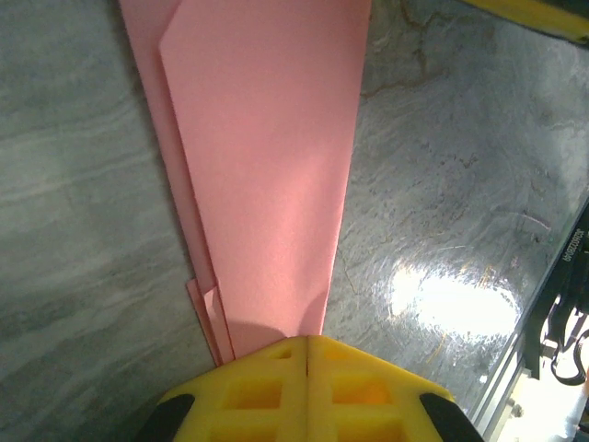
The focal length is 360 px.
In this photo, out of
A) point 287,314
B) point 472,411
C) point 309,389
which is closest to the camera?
point 309,389

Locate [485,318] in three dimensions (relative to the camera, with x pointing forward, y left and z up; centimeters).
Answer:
(19.6, -10.2, -5.3)

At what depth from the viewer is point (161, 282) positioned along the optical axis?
0.07 metres

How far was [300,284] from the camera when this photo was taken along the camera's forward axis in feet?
0.29

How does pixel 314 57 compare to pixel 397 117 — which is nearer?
pixel 314 57

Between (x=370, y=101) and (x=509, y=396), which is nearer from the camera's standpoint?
(x=370, y=101)

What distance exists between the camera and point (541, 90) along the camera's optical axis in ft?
0.62

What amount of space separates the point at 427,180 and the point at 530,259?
0.16 meters

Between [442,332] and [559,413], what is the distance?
0.45 meters

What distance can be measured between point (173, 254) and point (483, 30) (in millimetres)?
136

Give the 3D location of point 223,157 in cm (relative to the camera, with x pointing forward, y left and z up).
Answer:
(6.8, 1.4, 1.2)

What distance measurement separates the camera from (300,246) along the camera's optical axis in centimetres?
8.7

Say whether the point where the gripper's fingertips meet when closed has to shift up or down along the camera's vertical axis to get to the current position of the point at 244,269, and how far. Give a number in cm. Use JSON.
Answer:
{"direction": "up", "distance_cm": 2.5}

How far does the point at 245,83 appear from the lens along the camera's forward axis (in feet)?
0.23

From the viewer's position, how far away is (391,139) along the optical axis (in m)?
0.10

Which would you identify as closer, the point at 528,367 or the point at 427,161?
the point at 427,161

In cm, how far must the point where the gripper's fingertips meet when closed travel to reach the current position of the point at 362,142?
5.8

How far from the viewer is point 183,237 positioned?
0.219 feet

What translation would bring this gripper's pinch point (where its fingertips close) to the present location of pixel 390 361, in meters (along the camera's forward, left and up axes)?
(0.038, -0.032, -0.016)

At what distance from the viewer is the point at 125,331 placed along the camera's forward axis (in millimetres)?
63

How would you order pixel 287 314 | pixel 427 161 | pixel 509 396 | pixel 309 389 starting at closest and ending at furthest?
1. pixel 309 389
2. pixel 287 314
3. pixel 427 161
4. pixel 509 396

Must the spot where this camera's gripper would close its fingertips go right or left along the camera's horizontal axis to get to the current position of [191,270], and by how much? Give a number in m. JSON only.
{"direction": "left", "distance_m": 0.022}

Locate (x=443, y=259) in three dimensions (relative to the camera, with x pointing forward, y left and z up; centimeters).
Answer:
(14.4, -5.8, -1.5)

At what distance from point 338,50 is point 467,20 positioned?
68 mm

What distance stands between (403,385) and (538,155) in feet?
0.64

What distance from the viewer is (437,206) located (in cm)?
13.3

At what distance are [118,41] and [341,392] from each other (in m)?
0.07
